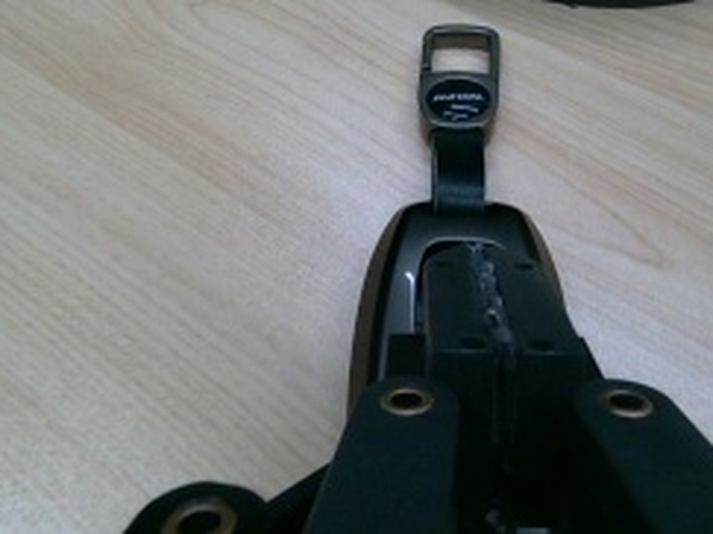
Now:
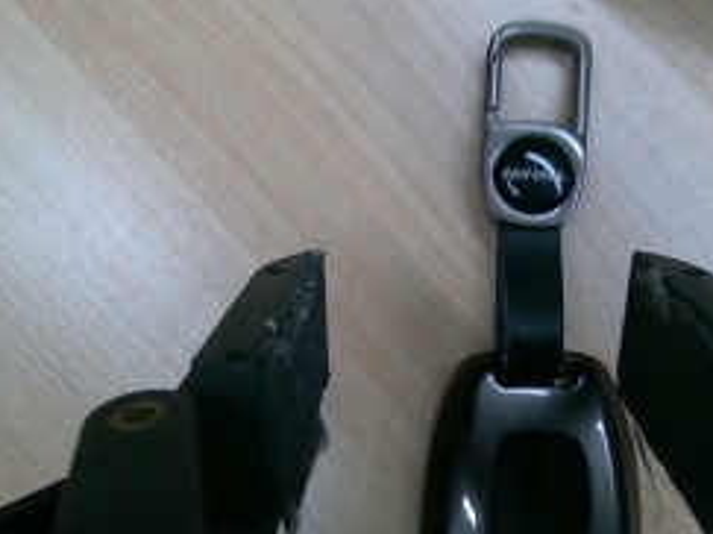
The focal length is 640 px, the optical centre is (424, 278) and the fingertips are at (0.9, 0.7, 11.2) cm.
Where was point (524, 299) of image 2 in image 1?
[452, 174]
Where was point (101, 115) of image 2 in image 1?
[95, 126]
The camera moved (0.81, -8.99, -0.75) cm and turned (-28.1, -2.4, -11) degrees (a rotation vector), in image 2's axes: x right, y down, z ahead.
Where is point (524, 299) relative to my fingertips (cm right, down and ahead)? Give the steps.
In image 1: (452, 174)
Lens distortion: small
Corrected for the turn = (452, 174) rotated by (28.1, 2.4, 11) degrees = (549, -196)
Shift in y = -196 − 299 = -495 px
Pixels from centre = -196 − 278 = -474 px
Depth = (focal length × move down − pixels from centre × move ahead) ÷ shift = (640 × (-8.99) − (-474) × (-0.75)) ÷ (-495) = (-5753.6 − 355.5) ÷ (-495) = -6109.1 ÷ (-495) = 12.3 cm
Right of the camera = (x − centre x) × depth ÷ focal length = (524 − 424) × 12.3 ÷ 640 = 1.9 cm
Down from the camera = (y − centre y) × depth ÷ focal length = (299 − 278) × 12.3 ÷ 640 = 0.4 cm
Offset = (right, down, depth) − fingertips = (1.9, 0.4, 12.3) − (0.9, 0.7, 11.2) = (1.0, -0.3, 1.1) cm
Is that point where the fingertips would close? maybe
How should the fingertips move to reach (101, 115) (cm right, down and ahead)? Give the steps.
In image 1: (95, 126)
Lens distortion: small
Corrected for the turn = (95, 126) rotated by (28.1, 2.4, 11) degrees = (109, -364)
Shift in y = -364 − 115 = -479 px
Pixels from centre = -364 − 278 = -642 px
Depth = (focal length × move down − pixels from centre × move ahead) ÷ shift = (640 × (-8.99) − (-642) × (-0.75)) ÷ (-479) = (-5753.6 − 481.5) ÷ (-479) = -6235.1 ÷ (-479) = 13.0 cm
Right of the camera = (x − centre x) × depth ÷ focal length = (101 − 424) × 13.0 ÷ 640 = -6.6 cm
Down from the camera = (y − centre y) × depth ÷ focal length = (115 − 278) × 13.0 ÷ 640 = -3.3 cm
Offset = (right, down, depth) − fingertips = (-6.6, -3.3, 13.0) − (0.9, 0.7, 11.2) = (-7.5, -4.0, 1.8) cm
Is that point where the fingertips would close? no
